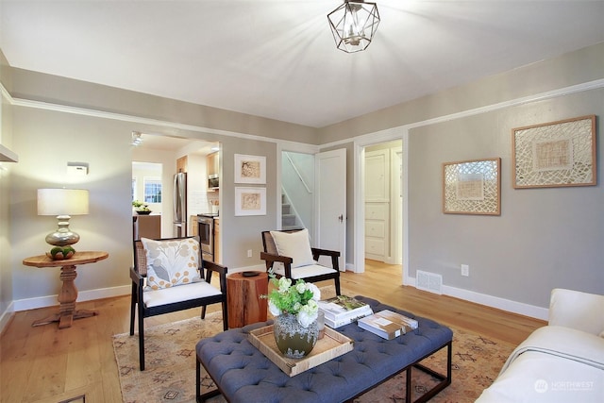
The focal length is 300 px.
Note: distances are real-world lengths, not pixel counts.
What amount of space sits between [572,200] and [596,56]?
1.27m

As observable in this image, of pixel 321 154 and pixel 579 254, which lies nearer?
pixel 579 254

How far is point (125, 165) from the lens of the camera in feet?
11.9

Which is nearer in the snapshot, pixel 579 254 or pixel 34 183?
pixel 579 254

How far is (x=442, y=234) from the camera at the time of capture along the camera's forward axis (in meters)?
3.66

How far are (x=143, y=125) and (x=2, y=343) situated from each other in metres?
2.56

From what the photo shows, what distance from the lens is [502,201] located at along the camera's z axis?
3145 mm

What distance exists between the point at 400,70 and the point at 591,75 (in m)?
1.61

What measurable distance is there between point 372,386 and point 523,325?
226 centimetres

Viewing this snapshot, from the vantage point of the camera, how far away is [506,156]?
310cm

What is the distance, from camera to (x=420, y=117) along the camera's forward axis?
3.87 m

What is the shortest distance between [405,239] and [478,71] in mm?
2145

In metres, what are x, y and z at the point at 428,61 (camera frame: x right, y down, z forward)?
(1.24, -1.37, 2.89)

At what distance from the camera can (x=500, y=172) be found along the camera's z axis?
3.14m

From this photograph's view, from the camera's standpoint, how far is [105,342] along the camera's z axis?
7.92 feet

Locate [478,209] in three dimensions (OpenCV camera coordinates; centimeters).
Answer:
(198, 10, 332)

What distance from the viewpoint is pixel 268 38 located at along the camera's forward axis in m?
2.48

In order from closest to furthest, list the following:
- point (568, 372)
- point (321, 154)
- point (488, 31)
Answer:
point (568, 372) → point (488, 31) → point (321, 154)

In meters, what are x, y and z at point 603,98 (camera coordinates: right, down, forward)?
(2.59, -0.88, 2.54)

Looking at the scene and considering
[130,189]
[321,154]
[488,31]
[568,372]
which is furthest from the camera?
[321,154]

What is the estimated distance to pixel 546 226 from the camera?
2852 mm

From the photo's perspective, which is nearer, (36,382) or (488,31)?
(36,382)

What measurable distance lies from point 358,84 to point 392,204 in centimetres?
284
